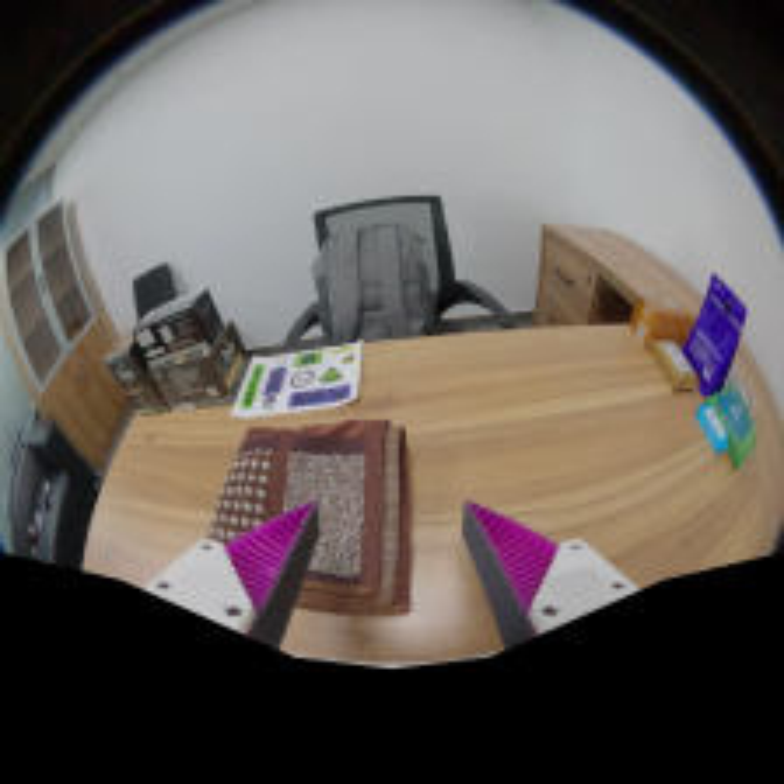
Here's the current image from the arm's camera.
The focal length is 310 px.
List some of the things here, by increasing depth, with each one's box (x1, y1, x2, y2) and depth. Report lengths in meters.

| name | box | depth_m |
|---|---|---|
| brown folded cloth | [298, 427, 410, 616] | 0.200 |
| brown folded cloth | [206, 420, 388, 595] | 0.268 |
| black cardboard box | [136, 290, 224, 360] | 0.333 |
| black cardboard box | [150, 322, 248, 410] | 0.381 |
| white paper sheet | [231, 343, 360, 420] | 0.438 |
| gray backpack | [312, 224, 434, 343] | 0.788 |
| black office chair | [287, 196, 514, 346] | 0.849 |
| wooden drawer cabinet | [536, 228, 637, 326] | 0.858 |
| black office chair | [133, 262, 175, 318] | 1.267 |

